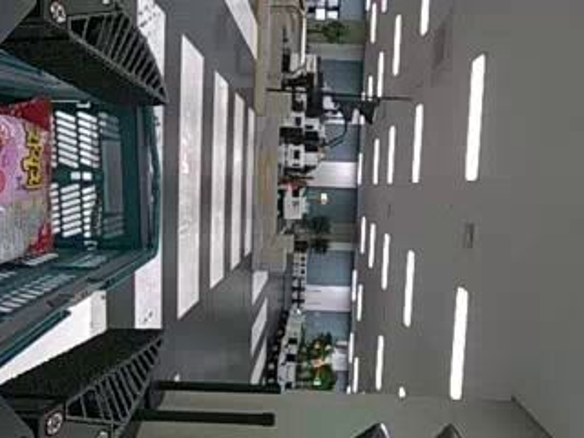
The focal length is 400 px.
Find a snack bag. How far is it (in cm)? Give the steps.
Position in the image: (17, 125)
Opposite edges: (16, 105), (18, 256)
Size in the image = sqrt((18 - 16)**2 + (256 - 105)**2) = 151 px
Real size ~ 16.1 cm
Depth = focal length * real size / size in the image = 400 * 16.1 / 151 = 42.6 cm
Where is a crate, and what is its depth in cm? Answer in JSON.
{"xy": [104, 187], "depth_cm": 48.5}
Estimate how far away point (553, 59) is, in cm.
275.1
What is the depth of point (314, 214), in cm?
1355.4
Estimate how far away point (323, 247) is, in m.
13.46
